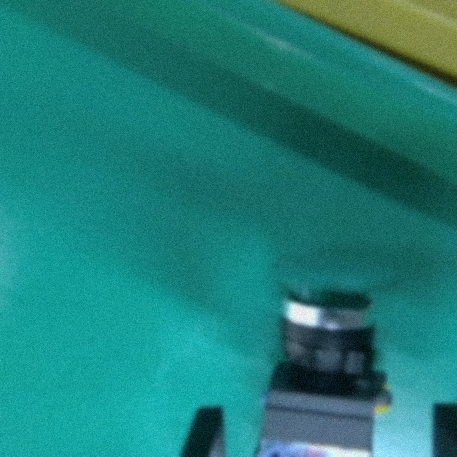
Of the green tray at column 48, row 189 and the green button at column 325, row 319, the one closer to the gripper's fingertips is the green button.
